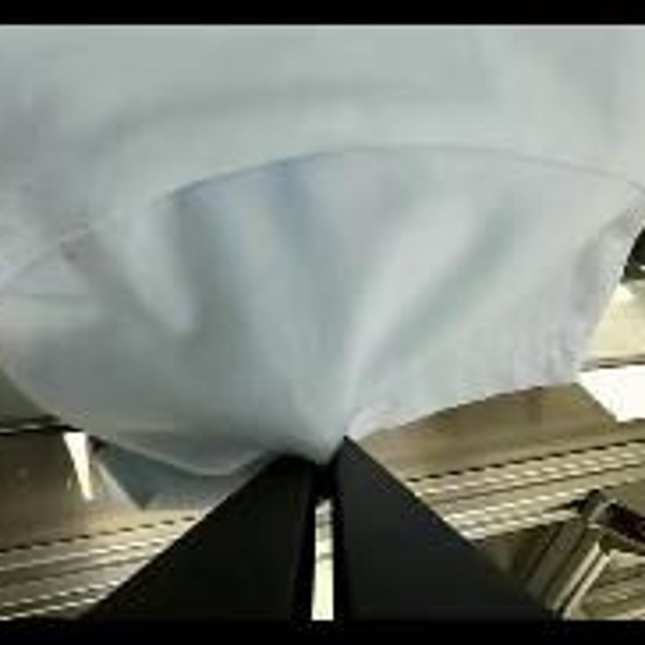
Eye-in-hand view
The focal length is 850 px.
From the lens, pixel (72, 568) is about 27.7 centimetres away.
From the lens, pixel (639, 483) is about 36.3 centimetres away.
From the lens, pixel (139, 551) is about 28.6 centimetres away.
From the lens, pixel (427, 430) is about 30.7 centimetres away.
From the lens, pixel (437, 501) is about 33.7 centimetres away.
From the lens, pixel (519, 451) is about 33.9 centimetres away.
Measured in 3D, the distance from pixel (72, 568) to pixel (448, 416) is 13.9 centimetres.
